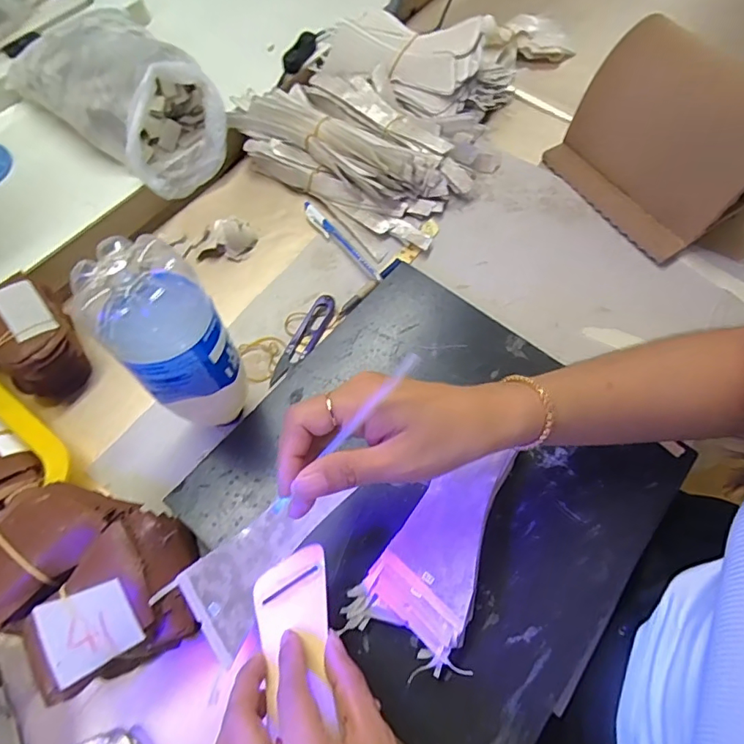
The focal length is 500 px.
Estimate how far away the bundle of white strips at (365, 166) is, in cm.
54.5
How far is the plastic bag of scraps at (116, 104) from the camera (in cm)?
53.4
